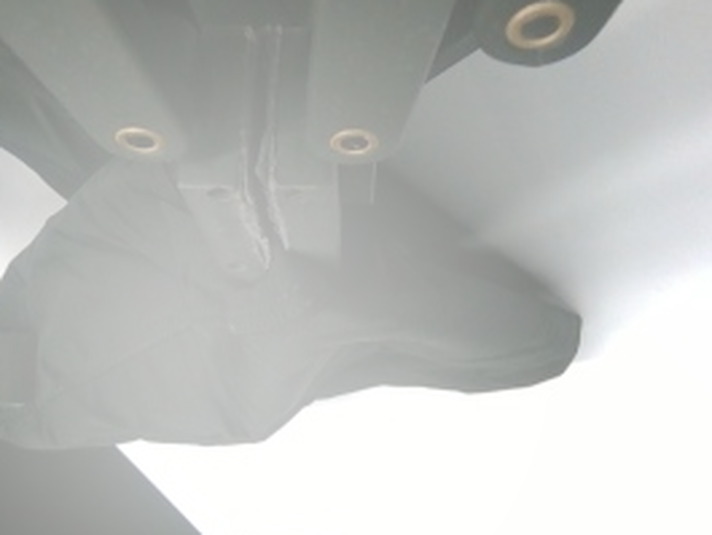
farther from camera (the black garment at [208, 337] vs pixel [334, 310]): the black garment at [208, 337]
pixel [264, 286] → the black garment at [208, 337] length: 5.6 cm
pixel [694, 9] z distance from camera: 12.6 cm
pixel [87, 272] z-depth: 17.9 cm
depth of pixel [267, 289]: 11.8 cm
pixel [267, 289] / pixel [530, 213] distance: 8.8 cm
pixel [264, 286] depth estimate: 11.9 cm
